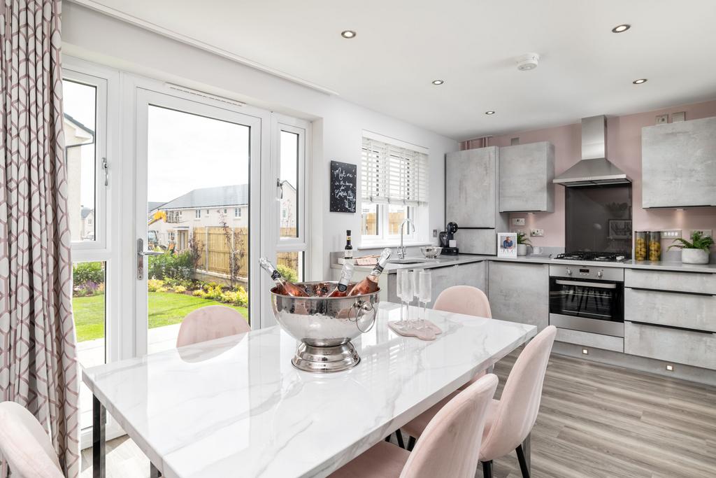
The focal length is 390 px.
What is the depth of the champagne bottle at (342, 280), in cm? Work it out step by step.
Endpoints: (351, 258), (333, 297)
Real size ≈ 14.1 cm
Size in the image = √((351 − 333)² + (297 − 258)²) = 43 px
Distance = focal length × real size / size in the image = 390 × 14.1 / 43 = 127.9 cm
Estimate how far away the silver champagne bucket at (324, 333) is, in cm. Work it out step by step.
Endpoints: (271, 306), (378, 306)
Real size ≈ 32.3 cm
Size in the image = 378 − 271 = 107 px
Distance = focal length × real size / size in the image = 390 × 32.3 / 107 = 117.7 cm
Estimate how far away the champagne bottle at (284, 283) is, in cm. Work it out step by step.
Endpoints: (260, 258), (306, 296)
Real size ≈ 20.0 cm
Size in the image = √((306 − 260)² + (296 − 258)²) = 60 px
Distance = focal length × real size / size in the image = 390 × 20.0 / 60 = 130.0 cm
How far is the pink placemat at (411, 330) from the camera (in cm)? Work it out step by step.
Endpoints: (388, 322), (441, 333)
Real size ≈ 21.8 cm
Size in the image = √((441 − 388)² + (333 − 322)²) = 54 px
Distance = focal length × real size / size in the image = 390 × 21.8 / 54 = 157.4 cm
